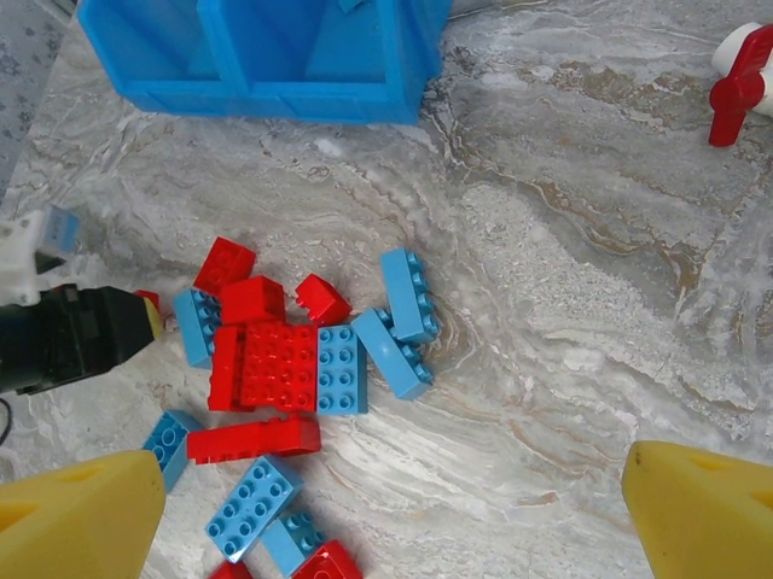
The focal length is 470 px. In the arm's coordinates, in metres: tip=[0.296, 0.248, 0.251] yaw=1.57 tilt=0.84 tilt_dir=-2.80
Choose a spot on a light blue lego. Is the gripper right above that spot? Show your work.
Light blue lego: pixel (269, 485)
Spot straight below the gripper: (521, 456)
Offset right in the image ≈ -0.155 m
Offset up in the image ≈ -0.015 m
Image right, in the arm's axes = (cos(yaw), sin(yaw)) = (cos(1.57), sin(1.57)) = (0.001, 1.000)
Image up, in the arm's axes = (-sin(yaw), cos(yaw)) = (-1.000, 0.001)
Move = offset right × image right + offset up × image up = -0.155 × (0.001, 1.000) + (-0.015) × (-1.000, 0.001) = (0.015, -0.155) m
New position = tip + move = (0.296, 0.248) + (0.015, -0.155) = (0.311, 0.093) m
Length of the move = √(0.015² + (-0.155)²) = 0.156 m
Lined up (within 0.02 m)? 0.156 ≥ 0.02, so no
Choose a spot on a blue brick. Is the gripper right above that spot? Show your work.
Blue brick: pixel (342, 376)
Spot straight below the gripper: (521, 456)
Offset right in the image ≈ -0.114 m
Offset up in the image ≈ 0.056 m
Image right, in the arm's axes = (cos(yaw), sin(yaw)) = (cos(1.57), sin(1.57)) = (0.001, 1.000)
Image up, in the arm's axes = (-sin(yaw), cos(yaw)) = (-1.000, 0.001)
Move = offset right × image right + offset up × image up = -0.114 × (0.001, 1.000) + 0.056 × (-1.000, 0.001) = (-0.056, -0.114) m
New position = tip + move = (0.296, 0.248) + (-0.056, -0.114) = (0.240, 0.134) m
Length of the move = √((-0.056)² + (-0.114)²) = 0.127 m
Lined up (within 0.02 m)? 0.127 ≥ 0.02, so no
